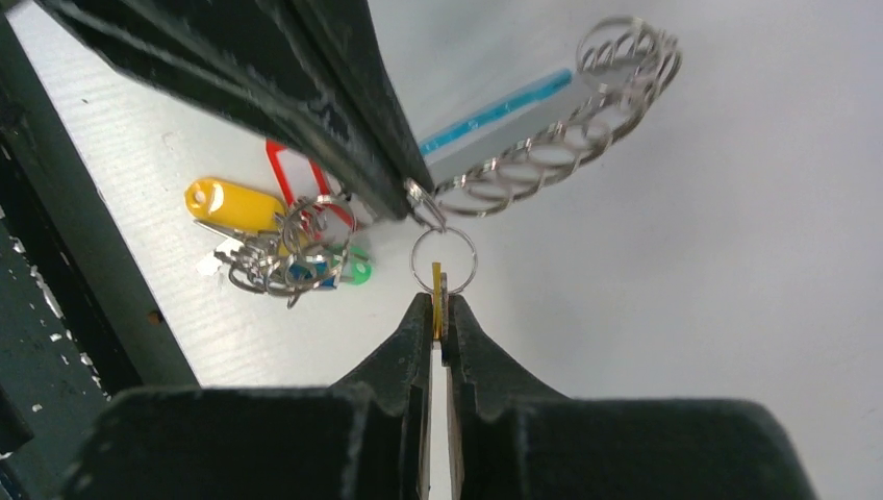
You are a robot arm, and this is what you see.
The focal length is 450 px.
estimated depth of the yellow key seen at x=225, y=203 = 22.9 centimetres
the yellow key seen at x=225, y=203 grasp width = 2.2 centimetres
